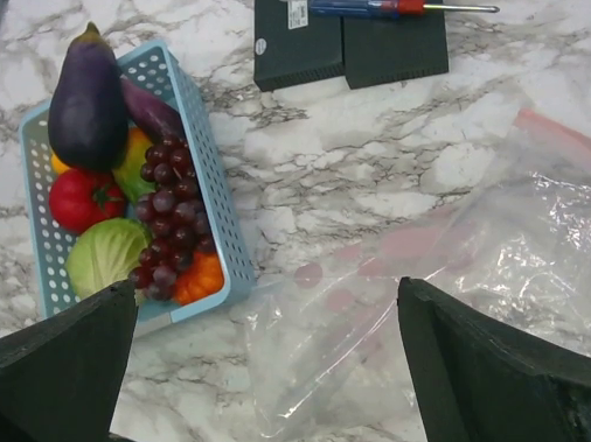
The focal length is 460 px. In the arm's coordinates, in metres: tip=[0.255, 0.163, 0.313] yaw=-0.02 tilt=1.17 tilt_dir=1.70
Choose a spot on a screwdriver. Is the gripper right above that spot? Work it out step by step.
Screwdriver: at (341, 4)
Spot straight below the gripper: (394, 333)
Error right in the picture ≈ -0.020 m
Error up in the picture ≈ 0.331 m
Picture right, in the arm's axes = (cos(yaw), sin(yaw)) = (cos(-0.02), sin(-0.02)) = (1.000, -0.020)
Picture up, in the arm's axes = (-sin(yaw), cos(yaw)) = (0.020, 1.000)
Move = error right × picture right + error up × picture up = -0.020 × (1.000, -0.020) + 0.331 × (0.020, 1.000) = (-0.013, 0.331) m
Target = tip + move = (0.255, 0.163) + (-0.013, 0.331) = (0.242, 0.494) m
Distance to move = √((-0.013)² + 0.331²) = 0.331 m
Lined up (within 0.02 m)? 0.331 ≥ 0.02, so no
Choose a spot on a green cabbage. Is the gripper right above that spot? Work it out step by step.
Green cabbage: at (102, 258)
Spot straight below the gripper: (394, 333)
Error right in the picture ≈ -0.262 m
Error up in the picture ≈ 0.077 m
Picture right, in the arm's axes = (cos(yaw), sin(yaw)) = (cos(-0.02), sin(-0.02)) = (1.000, -0.020)
Picture up, in the arm's axes = (-sin(yaw), cos(yaw)) = (0.020, 1.000)
Move = error right × picture right + error up × picture up = -0.262 × (1.000, -0.020) + 0.077 × (0.020, 1.000) = (-0.260, 0.082) m
Target = tip + move = (0.255, 0.163) + (-0.260, 0.082) = (-0.005, 0.245) m
Distance to move = √((-0.260)² + 0.082²) = 0.273 m
Lined up (within 0.02 m)? 0.273 ≥ 0.02, so no
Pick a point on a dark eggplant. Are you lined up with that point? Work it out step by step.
Dark eggplant: at (89, 118)
Spot straight below the gripper: (394, 333)
Error right in the picture ≈ -0.256 m
Error up in the picture ≈ 0.207 m
Picture right, in the arm's axes = (cos(yaw), sin(yaw)) = (cos(-0.02), sin(-0.02)) = (1.000, -0.020)
Picture up, in the arm's axes = (-sin(yaw), cos(yaw)) = (0.020, 1.000)
Move = error right × picture right + error up × picture up = -0.256 × (1.000, -0.020) + 0.207 × (0.020, 1.000) = (-0.252, 0.212) m
Target = tip + move = (0.255, 0.163) + (-0.252, 0.212) = (0.003, 0.375) m
Distance to move = √((-0.252)² + 0.212²) = 0.329 m
Lined up (within 0.02 m)? 0.329 ≥ 0.02, so no
